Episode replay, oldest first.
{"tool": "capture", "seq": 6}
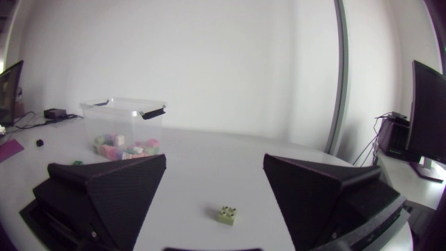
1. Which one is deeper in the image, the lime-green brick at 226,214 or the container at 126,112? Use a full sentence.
Comparing the lime-green brick at 226,214 and the container at 126,112, the more distant object is the container.
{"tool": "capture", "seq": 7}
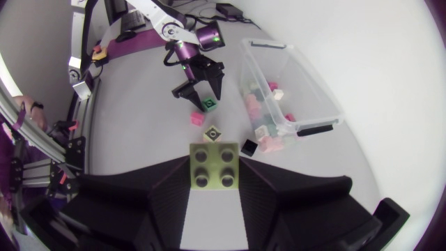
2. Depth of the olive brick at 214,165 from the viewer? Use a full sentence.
Seen from the camera, the olive brick at 214,165 lies at a depth of 3.8 inches.
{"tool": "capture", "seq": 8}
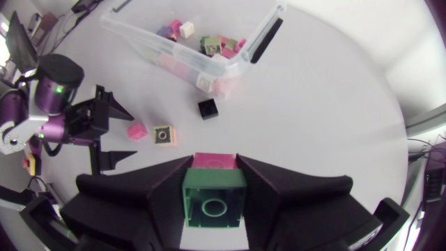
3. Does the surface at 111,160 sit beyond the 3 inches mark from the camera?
Yes.
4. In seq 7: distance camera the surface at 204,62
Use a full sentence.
The distance between the lens and the surface at 204,62 is 13.4 inches.
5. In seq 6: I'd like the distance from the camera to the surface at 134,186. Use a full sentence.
The camera sees the surface at 134,186 at a depth of 2.4 inches.
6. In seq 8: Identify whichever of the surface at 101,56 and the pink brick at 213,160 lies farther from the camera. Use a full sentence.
Comparing how far the surface at 101,56 and the pink brick at 213,160 are from the camera, the farther is the surface at 101,56.
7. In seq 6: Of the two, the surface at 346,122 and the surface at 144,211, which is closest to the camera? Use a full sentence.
Comparing how far the surface at 346,122 and the surface at 144,211 are from the camera, the nearer is the surface at 144,211.
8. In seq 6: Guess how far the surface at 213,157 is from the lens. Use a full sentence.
The depth of the surface at 213,157 is 21.0 inches.
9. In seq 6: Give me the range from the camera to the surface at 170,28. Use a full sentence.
The surface at 170,28 lies at roughly 27.9 inches from the camera.
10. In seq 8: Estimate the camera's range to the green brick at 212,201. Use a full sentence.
The z-distance from the camera to the green brick at 212,201 is 3.1 inches.
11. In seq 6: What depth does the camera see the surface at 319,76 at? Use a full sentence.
From the lens, the surface at 319,76 is about 29.6 inches away.
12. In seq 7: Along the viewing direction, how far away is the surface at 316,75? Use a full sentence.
The distance between the lens and the surface at 316,75 is 13.5 inches.
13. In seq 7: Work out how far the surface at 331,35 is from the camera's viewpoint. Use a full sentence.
Along the camera's viewing axis, the surface at 331,35 is 17.9 inches out.
